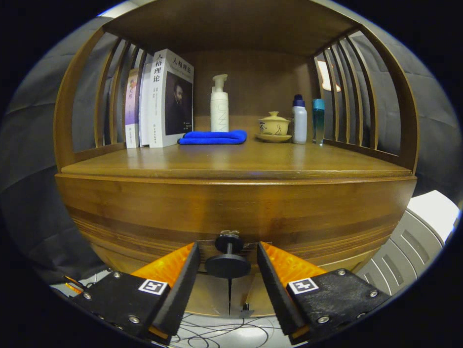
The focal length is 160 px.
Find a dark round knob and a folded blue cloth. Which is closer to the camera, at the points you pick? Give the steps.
Dark round knob: at (227, 259), depth ≈ 10.0 cm
Folded blue cloth: at (213, 137), depth ≈ 32.4 cm
Depths: 10.0 < 32.4
Answer: dark round knob
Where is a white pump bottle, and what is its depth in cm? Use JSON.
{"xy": [219, 106], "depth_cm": 34.5}
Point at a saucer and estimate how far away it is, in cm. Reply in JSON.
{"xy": [274, 139], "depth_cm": 34.3}
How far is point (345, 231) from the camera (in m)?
0.129
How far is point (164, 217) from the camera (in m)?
0.134
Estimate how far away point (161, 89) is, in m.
0.261
